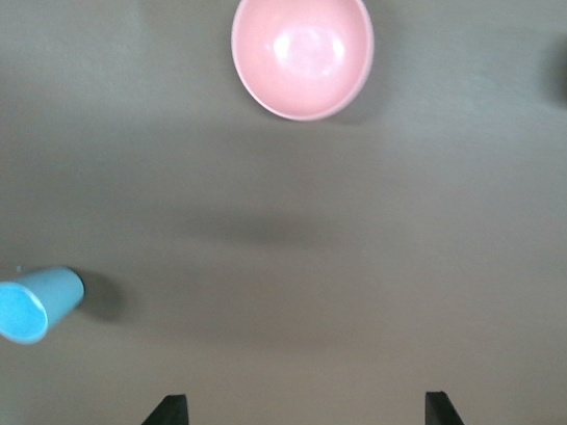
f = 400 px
1. Estimate the straight-line distance from the gripper tips to the pink round bowl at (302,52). [cm] Reply in plain English.
36.9 cm away.
